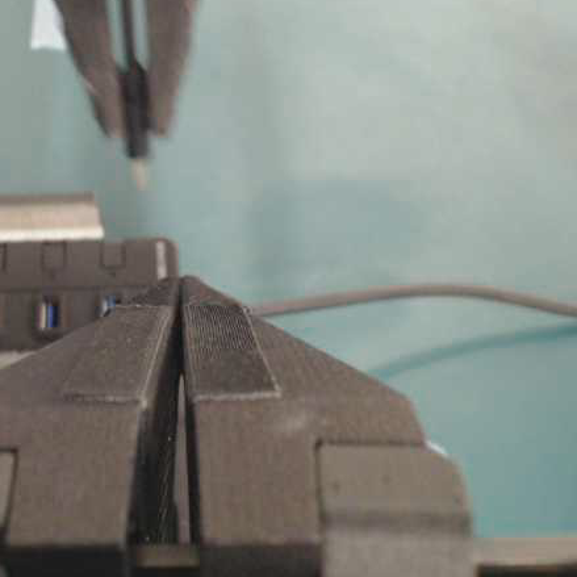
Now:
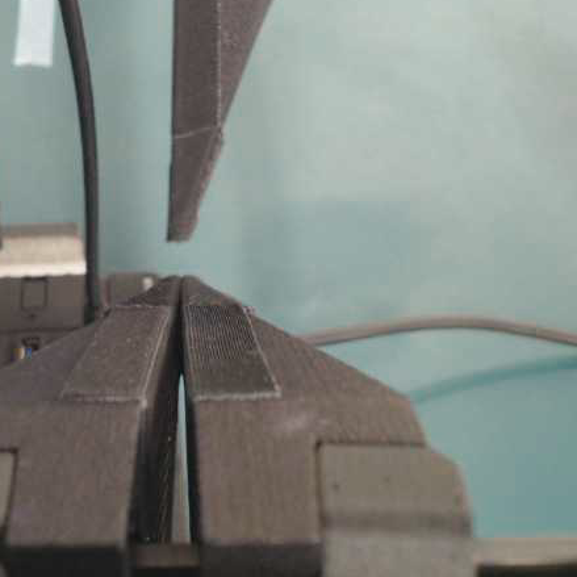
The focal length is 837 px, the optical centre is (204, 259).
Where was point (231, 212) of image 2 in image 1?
[239, 187]
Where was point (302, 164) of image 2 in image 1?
[307, 143]
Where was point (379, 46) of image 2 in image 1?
[381, 32]
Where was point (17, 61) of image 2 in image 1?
[34, 42]
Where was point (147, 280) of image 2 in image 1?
[161, 245]
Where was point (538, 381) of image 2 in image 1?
[530, 348]
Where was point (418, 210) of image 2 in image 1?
[417, 187]
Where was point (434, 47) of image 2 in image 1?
[434, 34]
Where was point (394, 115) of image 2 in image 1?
[396, 97]
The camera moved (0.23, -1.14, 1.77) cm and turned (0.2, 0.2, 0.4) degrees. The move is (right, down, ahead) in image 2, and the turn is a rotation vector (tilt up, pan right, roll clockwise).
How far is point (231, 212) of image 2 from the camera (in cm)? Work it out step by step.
Same point in image 1: (239, 187)
Lens distortion: small
Corrected for the turn = (239, 187) rotated by (-0.2, -0.2, -0.4) degrees = (236, 190)
Parallax in y = 190 - 212 = -22 px
Pixels from centre = 190 - 259 = -69 px
Depth = (focal length * move down - pixels from centre * move ahead) / parallax = (837 * (-1.14) - (-69) * 1.77) / (-22) = (-954.18 - (-122.13)) / (-22) = -832.05 / (-22) = 37.8 cm
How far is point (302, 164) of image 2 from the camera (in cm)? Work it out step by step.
Same point in image 1: (307, 143)
Lens distortion: small
Corrected for the turn = (307, 143) rotated by (-0.2, -0.2, -0.4) degrees = (303, 145)
Parallax in y = 145 - 164 = -19 px
Pixels from centre = 145 - 259 = -114 px
Depth = (focal length * move down - pixels from centre * move ahead) / parallax = (837 * (-1.14) - (-114) * 1.77) / (-19) = (-954.18 - (-201.78)) / (-19) = -752.4 / (-19) = 39.6 cm
